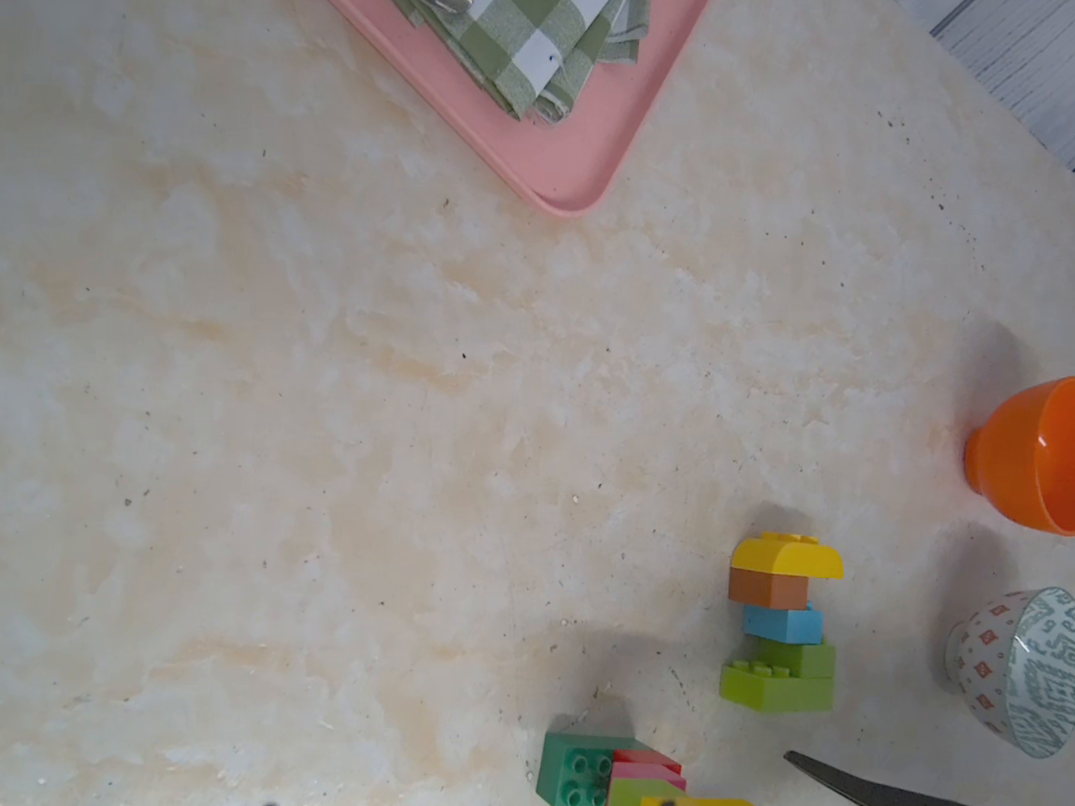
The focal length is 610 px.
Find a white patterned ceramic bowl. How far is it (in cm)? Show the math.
Pixel: (1039, 711)
Opposite edges: (989, 603), (1072, 731)
Apparent span = sqrt((1072 - 989)^2 + (731 - 603)^2) = 153 px
Actual span: about 11.6 cm
Depth = focal length * actual span / apparent span = 610 * 11.6 / 153 = 46.2 cm
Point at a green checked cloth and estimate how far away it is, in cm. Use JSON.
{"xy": [548, 22], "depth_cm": 30.2}
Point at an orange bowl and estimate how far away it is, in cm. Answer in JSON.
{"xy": [1062, 476], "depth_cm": 47.0}
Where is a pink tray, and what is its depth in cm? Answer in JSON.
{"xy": [560, 163], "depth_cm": 32.0}
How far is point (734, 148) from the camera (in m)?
0.37
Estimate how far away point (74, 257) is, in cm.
23.7
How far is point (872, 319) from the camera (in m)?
0.43
